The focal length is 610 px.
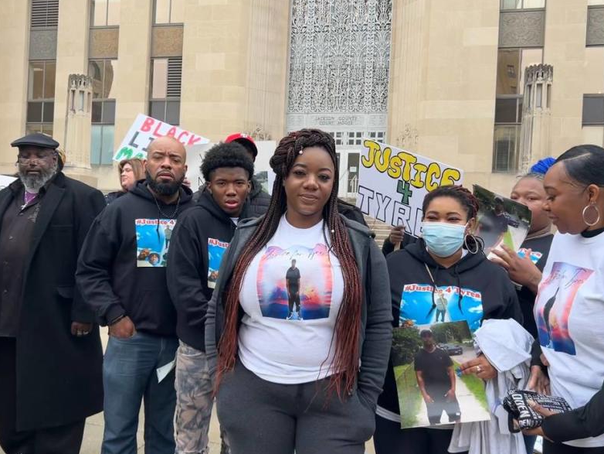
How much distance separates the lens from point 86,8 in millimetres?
23993

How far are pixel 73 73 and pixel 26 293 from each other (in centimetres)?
2230

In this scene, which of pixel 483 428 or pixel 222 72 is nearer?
pixel 483 428

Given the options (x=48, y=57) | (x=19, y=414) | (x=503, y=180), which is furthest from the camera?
(x=48, y=57)

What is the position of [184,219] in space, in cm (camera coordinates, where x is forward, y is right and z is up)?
(330, -63, 4)

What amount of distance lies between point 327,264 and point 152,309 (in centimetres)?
151

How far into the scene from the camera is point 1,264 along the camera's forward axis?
403cm

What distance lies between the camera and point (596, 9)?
20045 millimetres

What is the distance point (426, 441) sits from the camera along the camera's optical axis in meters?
2.78

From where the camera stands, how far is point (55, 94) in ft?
79.5

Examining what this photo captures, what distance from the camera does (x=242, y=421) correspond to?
2.27 m

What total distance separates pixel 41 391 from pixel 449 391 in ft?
8.57

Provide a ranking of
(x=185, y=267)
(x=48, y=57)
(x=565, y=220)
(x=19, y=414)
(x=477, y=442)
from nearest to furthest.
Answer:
(x=565, y=220) → (x=477, y=442) → (x=185, y=267) → (x=19, y=414) → (x=48, y=57)

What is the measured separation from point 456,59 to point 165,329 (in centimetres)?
1903

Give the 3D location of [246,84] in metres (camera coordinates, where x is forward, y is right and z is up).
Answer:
(22.18, -1.99, 5.13)

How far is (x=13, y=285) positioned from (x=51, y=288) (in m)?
0.26

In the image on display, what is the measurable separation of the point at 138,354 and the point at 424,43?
766 inches

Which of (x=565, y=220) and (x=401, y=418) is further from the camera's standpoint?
(x=401, y=418)

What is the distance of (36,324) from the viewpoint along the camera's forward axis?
3.91 m

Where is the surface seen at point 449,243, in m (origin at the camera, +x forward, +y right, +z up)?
(2.85, 0.69, -0.08)

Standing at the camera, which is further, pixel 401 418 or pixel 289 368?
pixel 401 418

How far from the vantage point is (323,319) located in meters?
2.27

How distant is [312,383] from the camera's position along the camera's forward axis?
2261 mm
